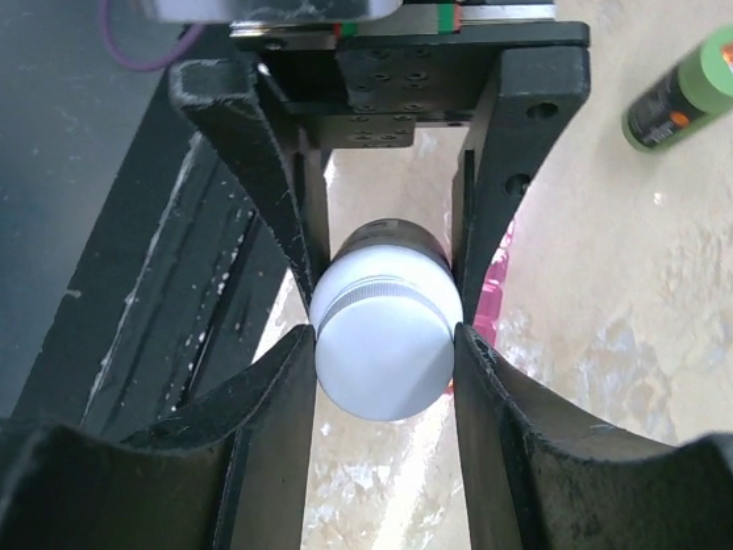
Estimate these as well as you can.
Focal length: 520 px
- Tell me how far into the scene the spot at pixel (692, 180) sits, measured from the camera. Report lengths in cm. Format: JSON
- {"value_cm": 41.3}
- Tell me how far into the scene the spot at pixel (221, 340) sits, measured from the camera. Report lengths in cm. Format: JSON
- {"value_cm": 40.6}
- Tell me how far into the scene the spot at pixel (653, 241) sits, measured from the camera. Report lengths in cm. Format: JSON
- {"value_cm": 40.8}
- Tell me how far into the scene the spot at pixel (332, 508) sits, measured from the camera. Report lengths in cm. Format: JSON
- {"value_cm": 39.0}
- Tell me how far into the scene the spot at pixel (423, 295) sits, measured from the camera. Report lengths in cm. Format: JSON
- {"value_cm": 15.0}
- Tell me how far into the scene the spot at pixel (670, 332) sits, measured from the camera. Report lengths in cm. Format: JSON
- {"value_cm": 40.0}
